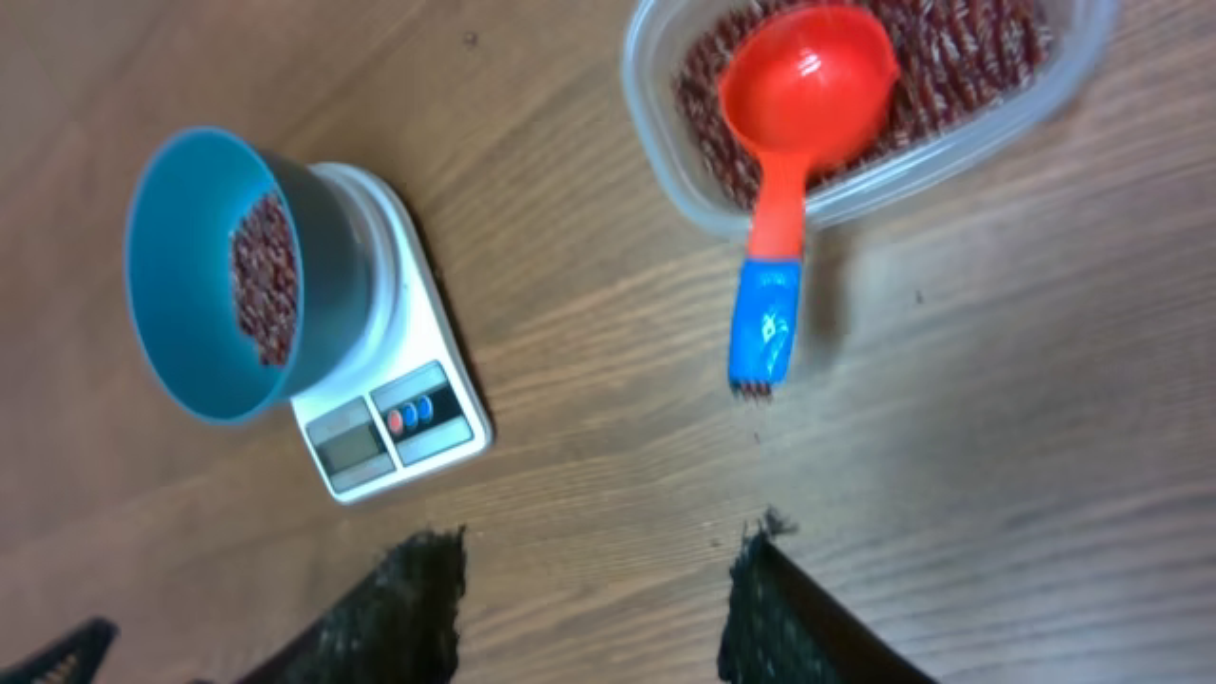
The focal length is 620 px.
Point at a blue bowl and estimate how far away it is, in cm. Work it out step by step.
Pixel: (209, 173)
Endpoints: (167, 142), (302, 389)
Size in the image = √((302 - 167)² + (389 - 142)²) = 281 px
True size ≈ 16.4 cm
Depth = focal length × true size / size in the image = 620 × 16.4 / 281 = 36.2 cm
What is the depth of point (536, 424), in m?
0.38
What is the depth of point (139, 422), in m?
0.59
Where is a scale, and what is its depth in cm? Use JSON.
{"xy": [390, 417], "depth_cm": 40.8}
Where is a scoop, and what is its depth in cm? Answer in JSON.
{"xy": [812, 69], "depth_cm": 26.0}
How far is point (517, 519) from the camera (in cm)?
39.3
